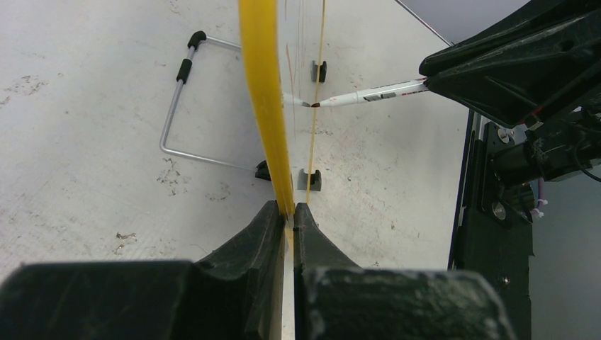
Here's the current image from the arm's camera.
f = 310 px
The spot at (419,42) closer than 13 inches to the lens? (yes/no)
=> No.
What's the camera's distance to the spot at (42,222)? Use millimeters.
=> Approx. 236 millimeters.
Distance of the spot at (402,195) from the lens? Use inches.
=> Approx. 16.2 inches.
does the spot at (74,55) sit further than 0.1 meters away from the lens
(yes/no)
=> Yes.
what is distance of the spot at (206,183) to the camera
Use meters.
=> Approx. 0.302 meters.
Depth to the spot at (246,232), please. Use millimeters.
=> Approx. 102 millimeters.
